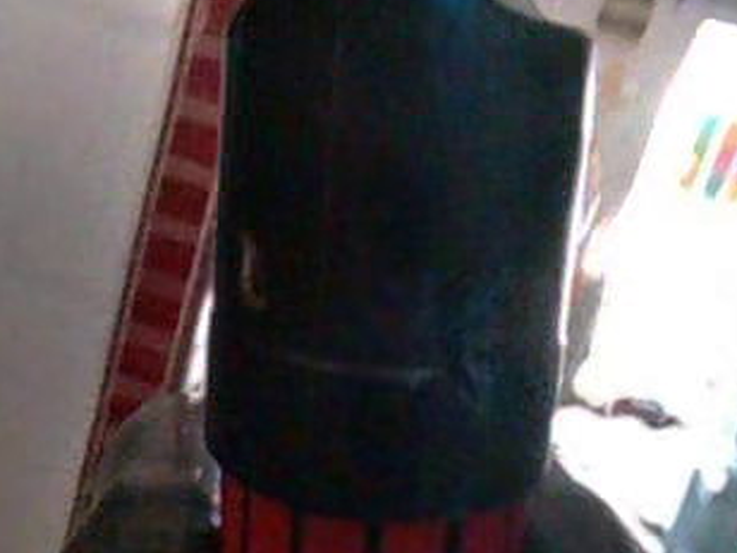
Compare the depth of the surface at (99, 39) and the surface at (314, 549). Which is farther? The surface at (99, 39).
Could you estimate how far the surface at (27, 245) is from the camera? 81.7 cm.
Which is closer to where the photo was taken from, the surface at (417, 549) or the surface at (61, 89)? The surface at (417, 549).
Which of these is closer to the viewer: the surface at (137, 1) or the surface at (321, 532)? The surface at (321, 532).
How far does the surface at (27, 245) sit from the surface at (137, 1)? 22.1 cm.
